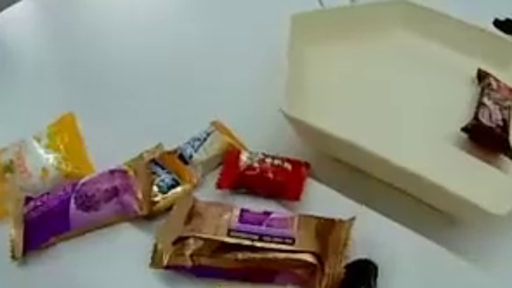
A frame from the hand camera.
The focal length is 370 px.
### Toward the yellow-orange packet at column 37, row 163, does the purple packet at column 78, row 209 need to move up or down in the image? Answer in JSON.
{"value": "up"}

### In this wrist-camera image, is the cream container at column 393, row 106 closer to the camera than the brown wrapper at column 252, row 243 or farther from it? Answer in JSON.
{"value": "farther"}

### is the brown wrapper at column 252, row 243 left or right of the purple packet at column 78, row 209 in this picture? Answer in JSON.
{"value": "right"}

